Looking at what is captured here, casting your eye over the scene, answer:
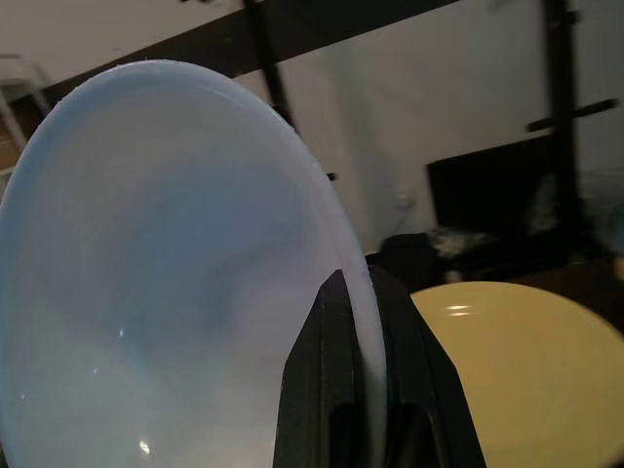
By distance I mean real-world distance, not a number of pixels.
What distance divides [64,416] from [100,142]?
95 mm

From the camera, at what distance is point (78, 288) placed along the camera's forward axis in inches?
5.69

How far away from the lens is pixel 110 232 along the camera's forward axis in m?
0.139

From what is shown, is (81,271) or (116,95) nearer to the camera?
(116,95)

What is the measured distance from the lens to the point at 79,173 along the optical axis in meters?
0.126

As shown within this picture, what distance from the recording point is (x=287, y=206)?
0.347 ft

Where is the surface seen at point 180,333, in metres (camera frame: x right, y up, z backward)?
(-0.046, -0.037, -0.141)

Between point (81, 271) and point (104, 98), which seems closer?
point (104, 98)

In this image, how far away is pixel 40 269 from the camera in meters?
0.140

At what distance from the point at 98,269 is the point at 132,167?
0.044 m

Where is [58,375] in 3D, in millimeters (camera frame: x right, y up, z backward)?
(-89, -52, -141)

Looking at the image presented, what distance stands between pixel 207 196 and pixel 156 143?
0.021 m

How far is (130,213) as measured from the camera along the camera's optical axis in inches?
5.33

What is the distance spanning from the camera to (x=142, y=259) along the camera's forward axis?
14.1cm

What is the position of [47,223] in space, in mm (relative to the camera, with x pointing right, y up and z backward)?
(-89, 2, -135)

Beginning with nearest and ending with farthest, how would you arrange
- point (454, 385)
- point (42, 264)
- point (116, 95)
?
point (454, 385) → point (116, 95) → point (42, 264)

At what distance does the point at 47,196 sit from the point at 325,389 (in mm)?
115

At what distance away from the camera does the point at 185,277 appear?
13.6 cm

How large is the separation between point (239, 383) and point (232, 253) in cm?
4.3

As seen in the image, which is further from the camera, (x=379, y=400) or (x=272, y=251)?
(x=272, y=251)

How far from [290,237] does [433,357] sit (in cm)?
5.2

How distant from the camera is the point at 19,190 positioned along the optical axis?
0.127 m

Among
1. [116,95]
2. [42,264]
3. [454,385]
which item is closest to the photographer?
[454,385]
